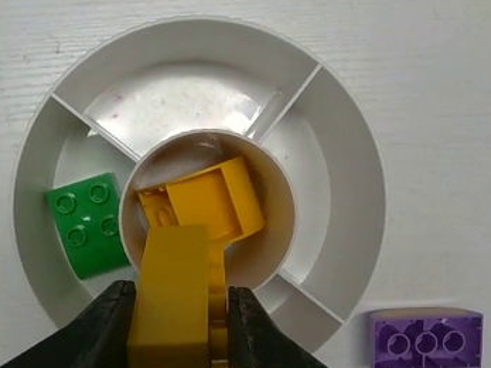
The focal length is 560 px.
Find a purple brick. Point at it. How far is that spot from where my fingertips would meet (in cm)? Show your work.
Where the fingertips would meet: pixel (183, 296), depth ~ 14.9 cm
Purple brick: pixel (409, 340), depth ~ 30.6 cm
Forward = object depth - fingertip depth = 30.6 - 14.9 = 15.7 cm
Right of the fingertips ~ 11.9 cm
Down from the fingertips ~ 4.2 cm
Straight-line distance = sqrt(forward**2 + right**2 + down**2) = sqrt(15.7**2 + 11.9**2 + 4.2**2) = 20.1 cm
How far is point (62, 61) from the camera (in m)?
0.297
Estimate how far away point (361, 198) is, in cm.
24.1
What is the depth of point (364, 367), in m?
0.328
